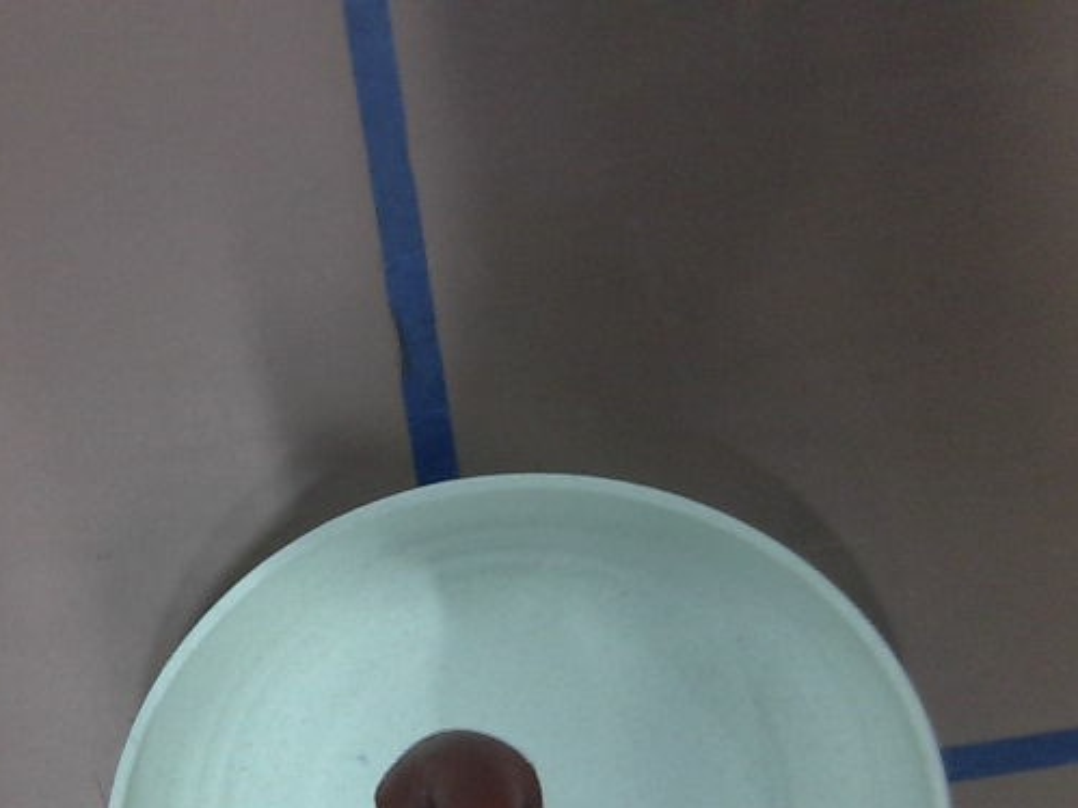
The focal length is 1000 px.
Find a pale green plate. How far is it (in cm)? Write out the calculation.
Location: (724, 733)
Opposite edges: (130, 737), (932, 737)
Apparent size = 932 - 130 = 802 px
Real size ≈ 18.2 cm
Distance = focal length * real size / apparent size = 1000 * 18.2 / 802 = 22.7 cm
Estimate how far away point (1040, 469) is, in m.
0.239
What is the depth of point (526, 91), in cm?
22.3
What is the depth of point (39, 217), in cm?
23.1
